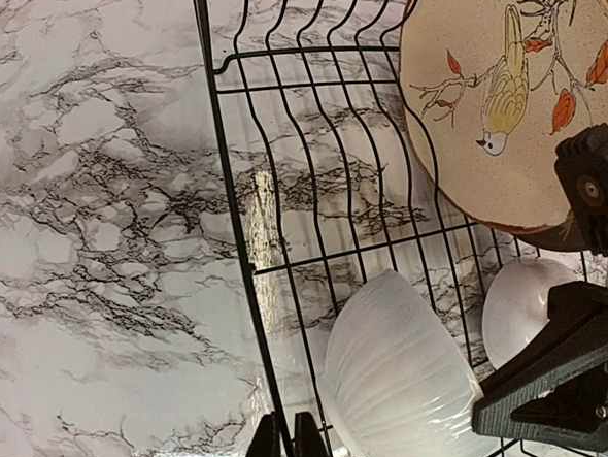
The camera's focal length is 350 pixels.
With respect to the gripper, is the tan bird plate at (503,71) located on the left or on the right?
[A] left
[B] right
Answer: B
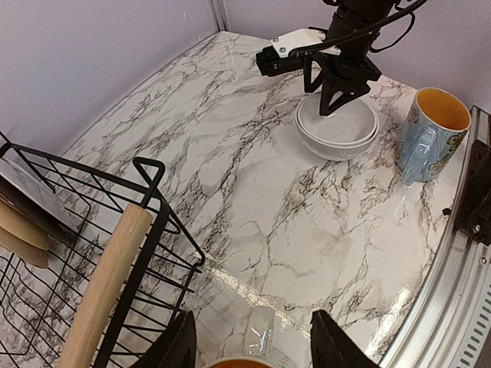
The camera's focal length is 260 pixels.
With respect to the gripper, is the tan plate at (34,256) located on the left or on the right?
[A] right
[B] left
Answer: B
